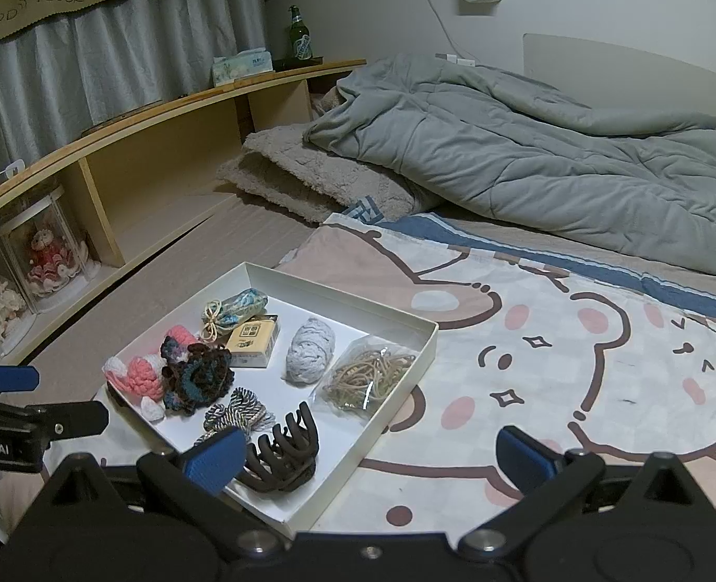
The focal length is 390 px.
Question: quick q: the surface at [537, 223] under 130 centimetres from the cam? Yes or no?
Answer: Yes.

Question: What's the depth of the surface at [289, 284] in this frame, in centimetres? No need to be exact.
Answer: 54 centimetres.

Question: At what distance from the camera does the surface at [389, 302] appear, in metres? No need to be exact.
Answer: 0.55 metres.

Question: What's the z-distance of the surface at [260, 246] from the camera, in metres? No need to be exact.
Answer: 0.76 metres.

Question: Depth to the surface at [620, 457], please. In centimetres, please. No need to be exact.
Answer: 29 centimetres.

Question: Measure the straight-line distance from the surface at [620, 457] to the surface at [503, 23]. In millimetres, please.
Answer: 1207 millimetres.

